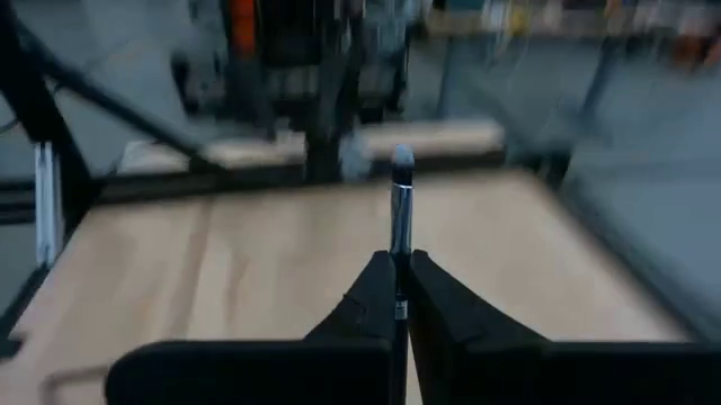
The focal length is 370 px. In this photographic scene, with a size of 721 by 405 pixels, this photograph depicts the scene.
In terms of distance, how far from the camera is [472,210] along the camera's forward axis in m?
0.567

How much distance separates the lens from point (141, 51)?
3264mm

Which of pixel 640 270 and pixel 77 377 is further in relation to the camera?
pixel 640 270

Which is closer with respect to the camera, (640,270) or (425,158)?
(640,270)

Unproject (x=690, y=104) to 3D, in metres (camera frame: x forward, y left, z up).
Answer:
(3.139, -2.841, 0.873)

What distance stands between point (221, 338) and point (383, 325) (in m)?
0.375

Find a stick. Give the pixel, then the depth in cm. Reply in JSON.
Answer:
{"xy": [401, 214], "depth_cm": 10.3}

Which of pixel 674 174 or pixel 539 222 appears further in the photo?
pixel 674 174

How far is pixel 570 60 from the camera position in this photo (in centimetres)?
387.6

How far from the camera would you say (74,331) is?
1.260 ft

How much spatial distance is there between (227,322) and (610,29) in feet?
8.588

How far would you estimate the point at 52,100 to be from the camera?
444 mm

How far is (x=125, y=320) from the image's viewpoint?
39.7cm

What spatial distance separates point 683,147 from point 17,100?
3.397m

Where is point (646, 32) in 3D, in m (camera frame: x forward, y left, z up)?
(2.165, -1.698, 1.033)

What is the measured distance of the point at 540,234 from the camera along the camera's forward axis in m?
0.527

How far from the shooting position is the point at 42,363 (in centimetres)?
35.6

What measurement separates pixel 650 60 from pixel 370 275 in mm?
5018
